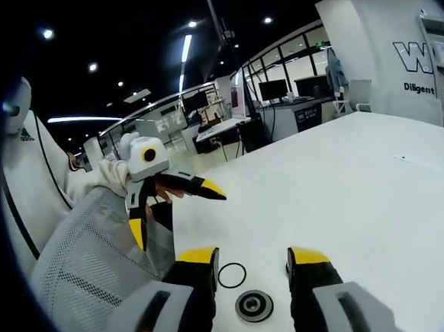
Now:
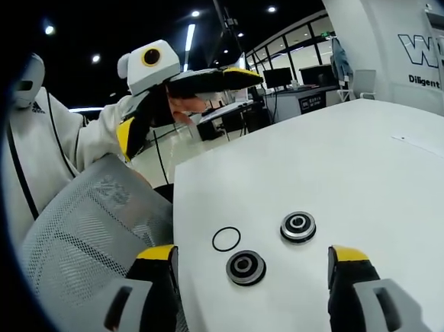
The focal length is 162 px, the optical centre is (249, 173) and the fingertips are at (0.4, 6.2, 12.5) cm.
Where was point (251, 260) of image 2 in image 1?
[259, 299]
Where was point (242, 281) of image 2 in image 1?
[252, 319]
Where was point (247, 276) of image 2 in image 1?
[256, 315]
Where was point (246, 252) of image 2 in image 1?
[254, 292]
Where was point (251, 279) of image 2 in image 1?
[260, 317]
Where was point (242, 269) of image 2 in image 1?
[251, 308]
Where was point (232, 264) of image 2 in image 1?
[241, 303]
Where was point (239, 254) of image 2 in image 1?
[247, 294]
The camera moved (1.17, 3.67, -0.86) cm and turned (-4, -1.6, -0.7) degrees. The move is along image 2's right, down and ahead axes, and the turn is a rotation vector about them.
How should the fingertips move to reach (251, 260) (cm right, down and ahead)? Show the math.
In image 1: (259, 299)
Lens distortion: too large to triangulate
Depth ≈ 15.3 cm
Right of the camera ≈ 0.2 cm
Down from the camera ≈ 9.2 cm
Offset = (right, down, depth) − fingertips = (0.2, 9.2, 15.3) − (0.4, 6.2, 12.5) = (-0.2, 3.0, 2.8) cm
Would the fingertips close on that exact spot? no
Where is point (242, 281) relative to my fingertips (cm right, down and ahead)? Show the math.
In image 1: (252, 319)
Lens distortion: too large to triangulate
Depth ≈ 13.6 cm
Right of the camera ≈ -0.7 cm
Down from the camera ≈ 10.9 cm
Offset = (right, down, depth) − fingertips = (-0.7, 10.9, 13.6) − (0.4, 6.2, 12.5) = (-1.1, 4.7, 1.1) cm
Would the fingertips close on that exact spot? no
